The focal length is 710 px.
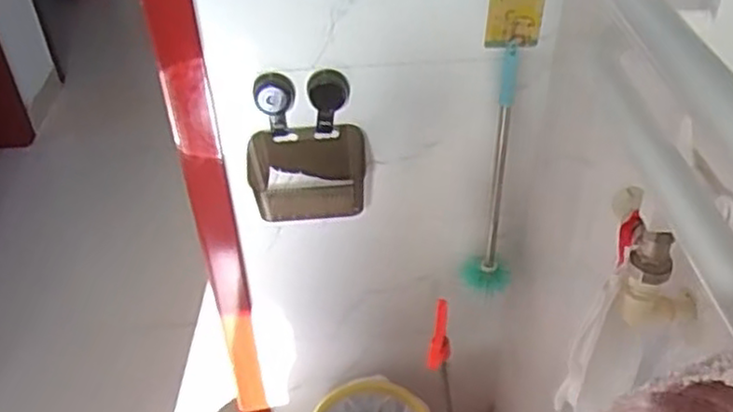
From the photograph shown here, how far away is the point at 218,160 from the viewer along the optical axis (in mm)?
1127

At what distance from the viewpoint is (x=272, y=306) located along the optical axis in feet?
4.496

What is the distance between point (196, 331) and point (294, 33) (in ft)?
3.396

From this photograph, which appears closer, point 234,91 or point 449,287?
point 234,91

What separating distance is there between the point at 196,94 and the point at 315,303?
504 millimetres

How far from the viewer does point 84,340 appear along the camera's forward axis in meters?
1.899

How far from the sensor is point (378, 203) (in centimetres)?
121.0

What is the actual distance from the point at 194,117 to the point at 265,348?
22.47 inches

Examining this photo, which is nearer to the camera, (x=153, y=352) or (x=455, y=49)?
(x=455, y=49)

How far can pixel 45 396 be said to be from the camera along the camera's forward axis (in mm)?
1773

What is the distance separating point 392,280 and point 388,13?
54.9 cm

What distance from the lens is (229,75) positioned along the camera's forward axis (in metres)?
1.027

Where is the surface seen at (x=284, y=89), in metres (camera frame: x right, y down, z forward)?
(-0.121, -0.171, 1.051)

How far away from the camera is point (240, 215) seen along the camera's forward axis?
1201mm

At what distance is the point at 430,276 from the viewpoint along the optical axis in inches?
52.94

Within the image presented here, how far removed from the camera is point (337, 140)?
111.9 cm

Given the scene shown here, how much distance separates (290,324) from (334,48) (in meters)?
0.609

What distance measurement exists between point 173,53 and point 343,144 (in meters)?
0.294

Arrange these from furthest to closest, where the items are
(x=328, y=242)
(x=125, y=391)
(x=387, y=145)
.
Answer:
(x=125, y=391), (x=328, y=242), (x=387, y=145)

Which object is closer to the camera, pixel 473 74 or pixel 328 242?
pixel 473 74

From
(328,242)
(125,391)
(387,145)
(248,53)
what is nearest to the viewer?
(248,53)

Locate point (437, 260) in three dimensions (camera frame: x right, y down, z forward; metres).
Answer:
(0.131, 0.101, 1.320)

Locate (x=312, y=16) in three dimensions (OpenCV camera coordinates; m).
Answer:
(-0.075, -0.266, 0.999)
